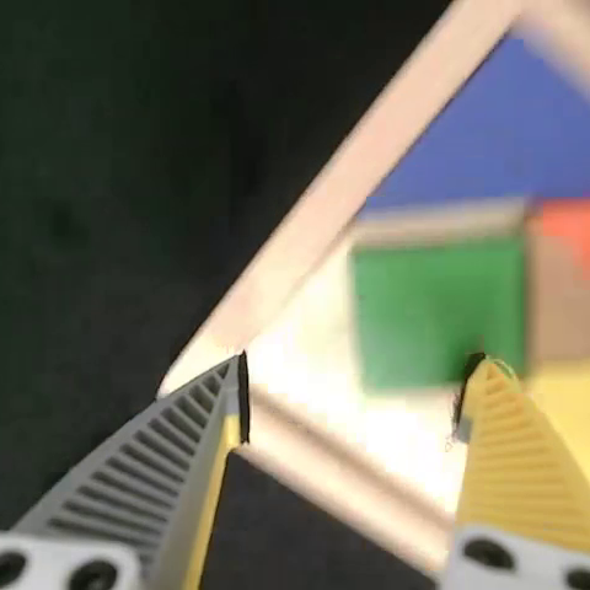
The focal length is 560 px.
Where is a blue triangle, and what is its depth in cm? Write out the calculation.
Pixel: (518, 134)
Endpoints: (508, 37), (519, 194)
Size in pixels = sqrt((519 - 508)^2 + (194 - 37)^2) = 157 px
Actual size ≈ 3.0 cm
Distance = focal length * actual size / size in pixels = 560 * 3.0 / 157 = 10.7 cm
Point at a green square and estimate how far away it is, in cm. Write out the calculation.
Pixel: (439, 304)
Endpoints: (358, 320), (523, 306)
Size in pixels = sqrt((523 - 358)^2 + (320 - 306)^2) = 166 px
Actual size ≈ 3.6 cm
Distance = focal length * actual size / size in pixels = 560 * 3.6 / 166 = 12.1 cm
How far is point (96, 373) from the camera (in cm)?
13.6
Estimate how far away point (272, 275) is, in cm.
12.3
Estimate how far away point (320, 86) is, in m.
0.110
